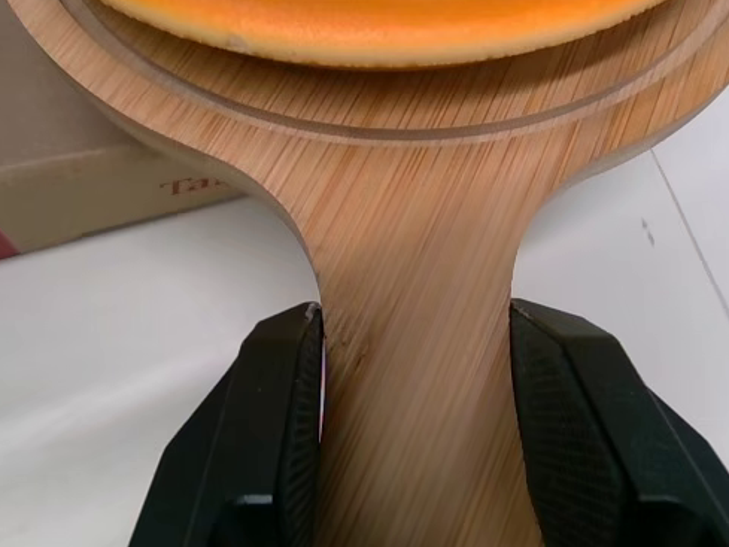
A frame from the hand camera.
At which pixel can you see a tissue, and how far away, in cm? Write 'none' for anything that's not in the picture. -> none
